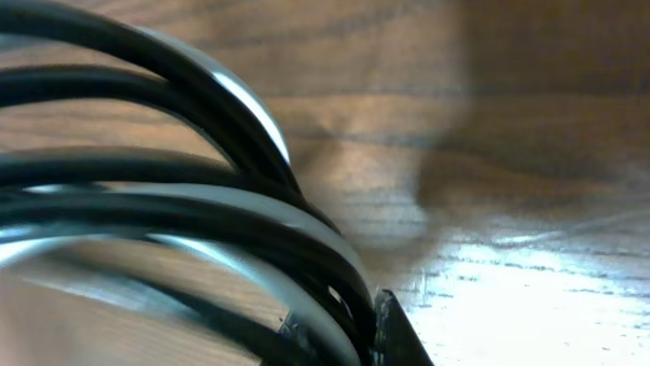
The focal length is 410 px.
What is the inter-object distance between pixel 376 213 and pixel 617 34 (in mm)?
77

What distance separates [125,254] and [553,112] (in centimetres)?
21.6

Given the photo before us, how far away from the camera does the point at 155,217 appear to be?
0.240ft

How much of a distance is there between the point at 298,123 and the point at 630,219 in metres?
0.098

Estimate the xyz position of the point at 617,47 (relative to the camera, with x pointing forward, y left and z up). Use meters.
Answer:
(0.087, -0.065, 0.030)

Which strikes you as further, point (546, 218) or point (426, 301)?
point (426, 301)

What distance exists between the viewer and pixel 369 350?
7.2 cm

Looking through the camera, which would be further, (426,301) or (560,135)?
(426,301)

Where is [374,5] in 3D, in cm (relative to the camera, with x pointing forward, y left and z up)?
(11.6, -1.4, 5.1)

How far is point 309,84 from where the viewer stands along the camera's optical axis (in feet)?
0.438

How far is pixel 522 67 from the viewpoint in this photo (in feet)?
0.323

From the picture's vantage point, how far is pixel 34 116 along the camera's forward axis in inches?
9.71

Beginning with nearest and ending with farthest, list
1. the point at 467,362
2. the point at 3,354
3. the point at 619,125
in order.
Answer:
the point at 619,125 → the point at 467,362 → the point at 3,354

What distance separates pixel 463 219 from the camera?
0.115m

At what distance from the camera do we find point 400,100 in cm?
11.8

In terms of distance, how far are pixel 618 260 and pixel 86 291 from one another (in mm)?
286

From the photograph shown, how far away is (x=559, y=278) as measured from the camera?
0.341 ft

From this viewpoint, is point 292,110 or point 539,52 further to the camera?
point 292,110

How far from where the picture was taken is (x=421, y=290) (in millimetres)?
127

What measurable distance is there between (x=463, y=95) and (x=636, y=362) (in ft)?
0.266

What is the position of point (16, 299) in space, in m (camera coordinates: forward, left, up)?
(0.342, 0.259, -0.098)

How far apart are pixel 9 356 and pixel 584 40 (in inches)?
20.20

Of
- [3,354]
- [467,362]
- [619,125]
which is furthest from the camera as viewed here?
[3,354]
